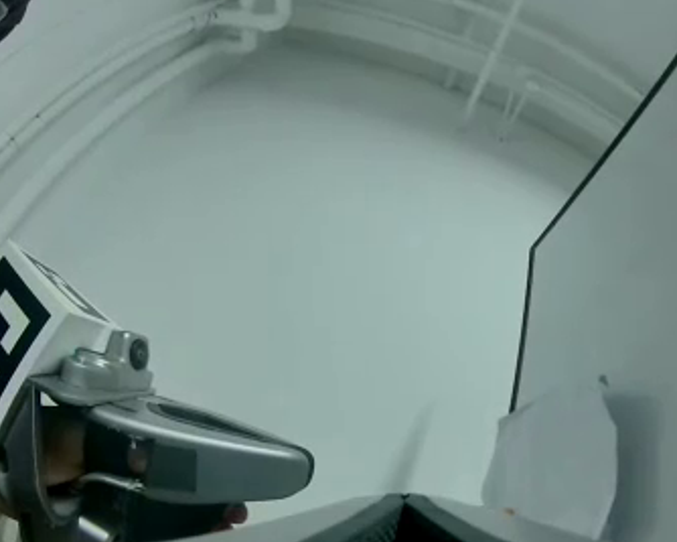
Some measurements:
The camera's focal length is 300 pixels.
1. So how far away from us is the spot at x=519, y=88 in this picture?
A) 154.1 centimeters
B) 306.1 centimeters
A
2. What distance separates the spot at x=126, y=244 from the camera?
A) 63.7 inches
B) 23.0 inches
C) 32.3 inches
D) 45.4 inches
D
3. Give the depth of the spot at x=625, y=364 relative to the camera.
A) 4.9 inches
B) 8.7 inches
B
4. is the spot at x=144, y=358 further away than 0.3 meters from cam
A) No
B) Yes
A
